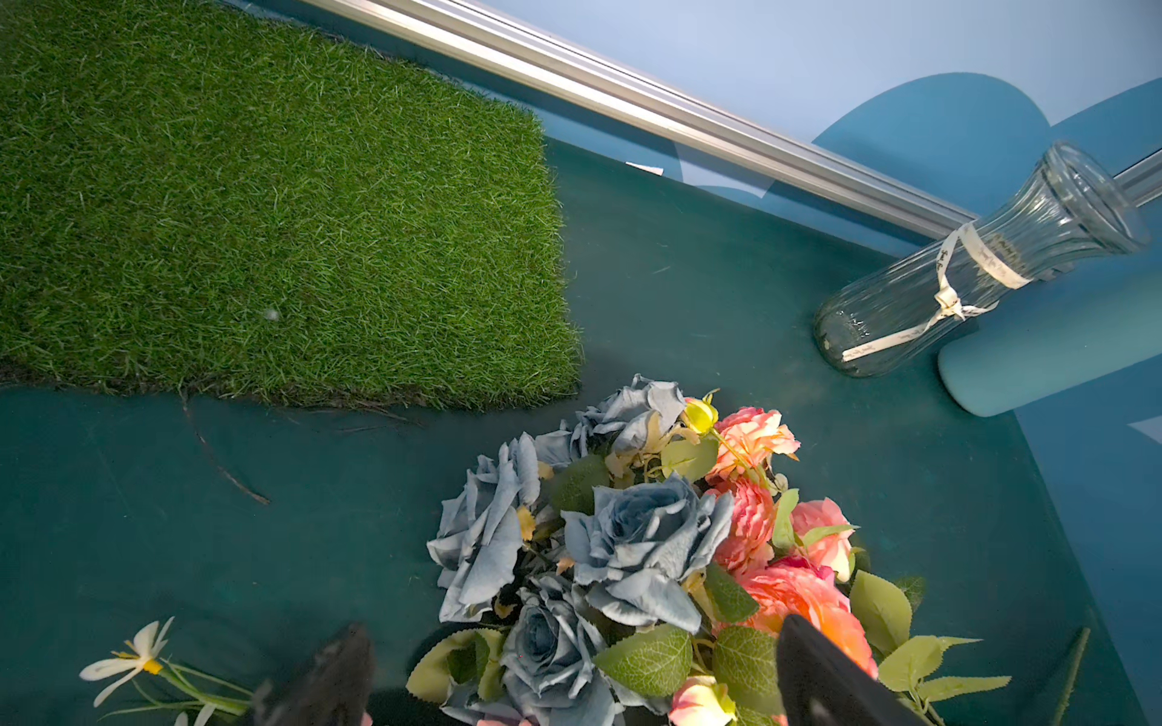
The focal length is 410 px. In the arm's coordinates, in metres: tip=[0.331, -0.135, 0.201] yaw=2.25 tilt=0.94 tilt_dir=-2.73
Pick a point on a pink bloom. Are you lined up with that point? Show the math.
Pink bloom: at (798, 596)
Spot straight below the gripper: (492, 605)
Error right in the image ≈ 0.157 m
Error up in the image ≈ 0.002 m
Image right, in the arm's axes = (cos(yaw), sin(yaw)) = (cos(2.25), sin(2.25)) = (-0.628, 0.778)
Image up, in the arm's axes = (-sin(yaw), cos(yaw)) = (-0.778, -0.628)
Move = error right × image right + error up × image up = 0.157 × (-0.628, 0.778) + 0.002 × (-0.778, -0.628) = (-0.100, 0.121) m
New position = tip + move = (0.331, -0.135) + (-0.100, 0.121) = (0.231, -0.014) m
Length of the move = √((-0.100)² + 0.121²) = 0.157 m
Lined up (within 0.02 m)? 0.157 ≥ 0.02, so no
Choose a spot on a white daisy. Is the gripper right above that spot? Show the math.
White daisy: at (133, 657)
Spot straight below the gripper: (492, 605)
Error right in the image ≈ -0.158 m
Error up in the image ≈ -0.021 m
Image right, in the arm's axes = (cos(yaw), sin(yaw)) = (cos(2.25), sin(2.25)) = (-0.628, 0.778)
Image up, in the arm's axes = (-sin(yaw), cos(yaw)) = (-0.778, -0.628)
Move = error right × image right + error up × image up = -0.158 × (-0.628, 0.778) + (-0.021) × (-0.778, -0.628) = (0.116, -0.110) m
New position = tip + move = (0.331, -0.135) + (0.116, -0.110) = (0.447, -0.245) m
Length of the move = √(0.116² + (-0.110)²) = 0.160 m
Lined up (within 0.02 m)? 0.160 ≥ 0.02, so no
